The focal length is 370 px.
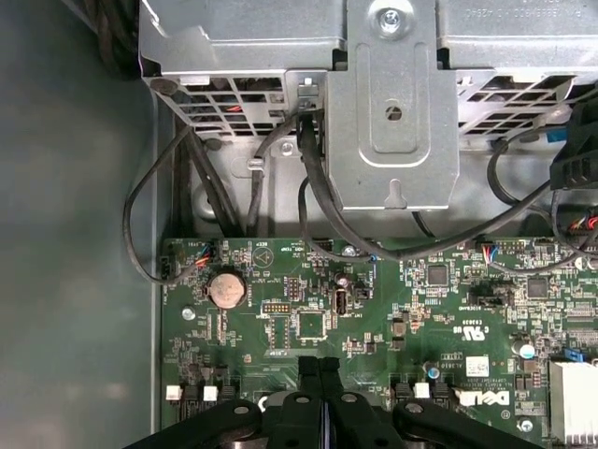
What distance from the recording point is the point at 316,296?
0.714 ft

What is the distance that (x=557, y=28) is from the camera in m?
0.14

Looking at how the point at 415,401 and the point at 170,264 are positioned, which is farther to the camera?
the point at 170,264

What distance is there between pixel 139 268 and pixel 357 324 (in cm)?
12.3

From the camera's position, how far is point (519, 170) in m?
0.23

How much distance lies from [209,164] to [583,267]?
0.23 m

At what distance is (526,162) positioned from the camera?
0.23 meters

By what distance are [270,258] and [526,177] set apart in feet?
0.55

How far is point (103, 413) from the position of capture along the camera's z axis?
16.1 centimetres

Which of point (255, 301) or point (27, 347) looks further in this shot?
point (255, 301)

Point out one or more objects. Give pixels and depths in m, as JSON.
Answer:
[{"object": "steel bracket", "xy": [392, 123], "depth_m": 0.138}]

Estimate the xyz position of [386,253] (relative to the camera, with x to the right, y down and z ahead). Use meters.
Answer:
(0.046, 0.013, 0.192)

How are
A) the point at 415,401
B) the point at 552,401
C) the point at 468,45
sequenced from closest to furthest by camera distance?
1. the point at 415,401
2. the point at 468,45
3. the point at 552,401

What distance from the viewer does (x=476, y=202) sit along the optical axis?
0.23 m

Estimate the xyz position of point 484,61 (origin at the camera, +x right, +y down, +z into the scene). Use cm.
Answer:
(7.2, -6.4, 14.1)

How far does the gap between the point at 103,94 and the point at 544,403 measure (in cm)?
28.3

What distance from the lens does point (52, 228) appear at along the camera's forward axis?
0.13 meters

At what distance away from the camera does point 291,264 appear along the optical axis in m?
0.22
